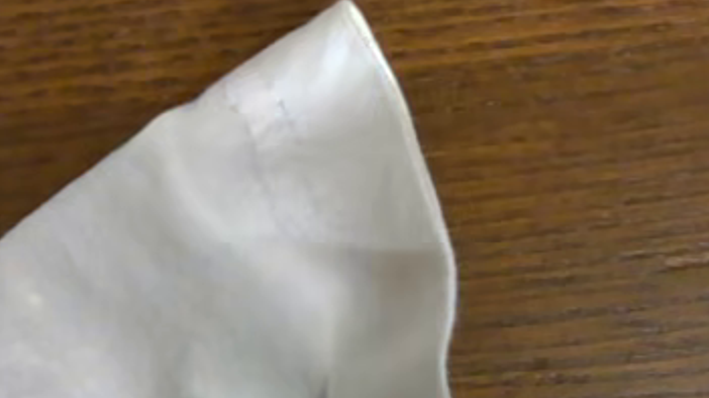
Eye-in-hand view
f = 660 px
Give the depth of pixel [576, 320] relative to the camera. Measure in cm. Answer: I'd say 10.1 cm.
What depth does the camera see pixel [576, 211] at? Measure in cm. Answer: Pixel [576, 211] sits about 10.1 cm away.
Length of the straight line joining pixel [576, 211] and pixel [39, 203]? Measure in cm. Answer: Just about 8.6 cm.
